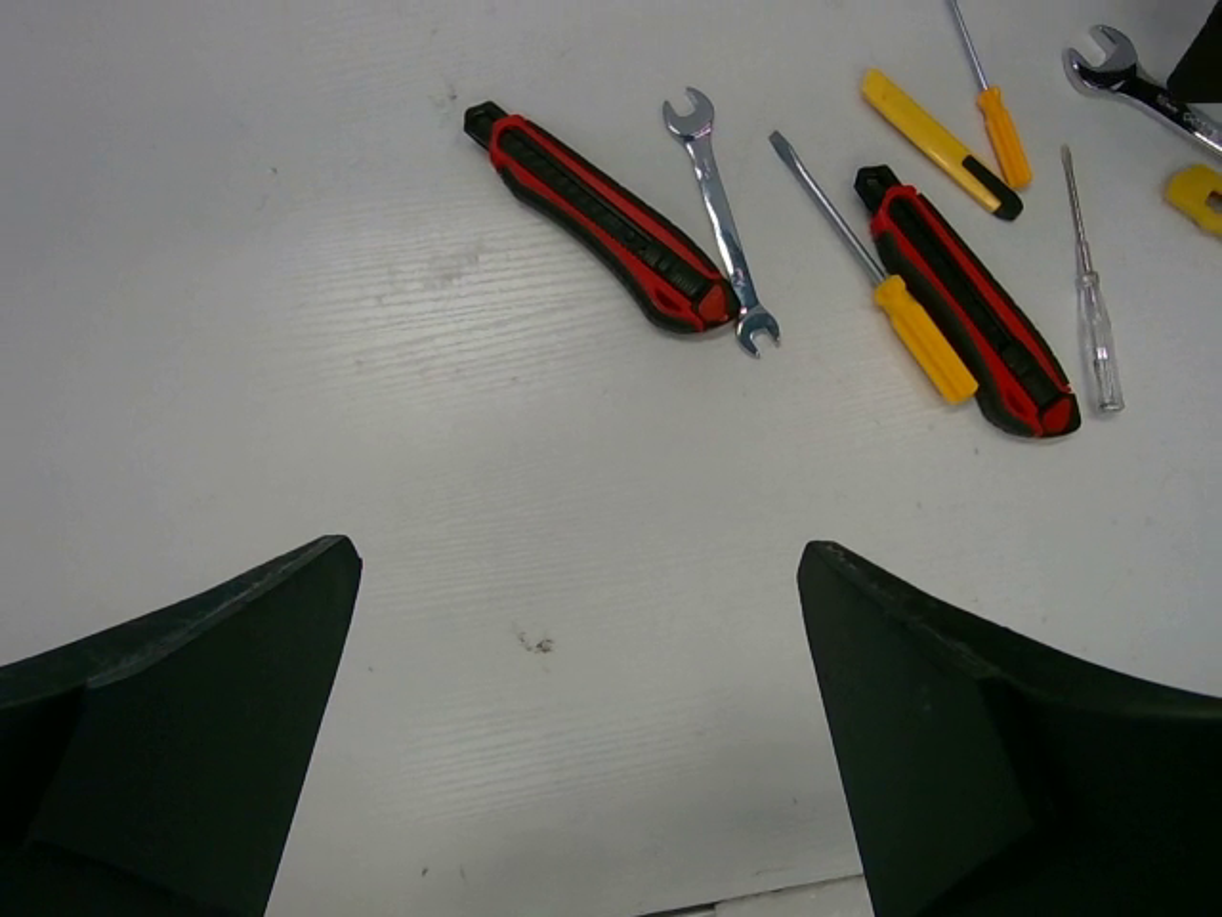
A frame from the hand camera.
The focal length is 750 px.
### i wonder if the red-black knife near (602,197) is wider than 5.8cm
no

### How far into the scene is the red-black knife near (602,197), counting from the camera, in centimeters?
approx. 34.8cm

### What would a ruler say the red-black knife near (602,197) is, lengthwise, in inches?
approx. 6.1in

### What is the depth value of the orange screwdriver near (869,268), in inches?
approx. 14.3in

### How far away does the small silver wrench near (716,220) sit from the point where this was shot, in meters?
approx. 0.365m

